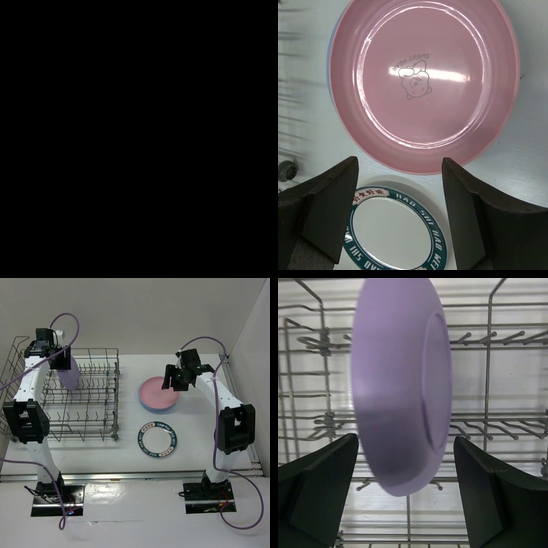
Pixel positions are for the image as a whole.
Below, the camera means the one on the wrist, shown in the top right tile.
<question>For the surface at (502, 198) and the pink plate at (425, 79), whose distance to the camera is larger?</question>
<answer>the pink plate at (425, 79)</answer>
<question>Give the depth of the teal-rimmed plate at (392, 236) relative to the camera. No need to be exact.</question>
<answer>13 inches</answer>
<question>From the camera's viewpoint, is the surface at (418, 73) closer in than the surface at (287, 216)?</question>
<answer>no</answer>
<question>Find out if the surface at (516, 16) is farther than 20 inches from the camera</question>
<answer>no</answer>
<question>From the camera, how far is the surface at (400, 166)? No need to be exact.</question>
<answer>10 inches</answer>
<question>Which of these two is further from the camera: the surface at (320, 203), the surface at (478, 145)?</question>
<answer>the surface at (478, 145)</answer>
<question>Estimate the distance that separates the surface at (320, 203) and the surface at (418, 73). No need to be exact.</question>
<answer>7 inches</answer>
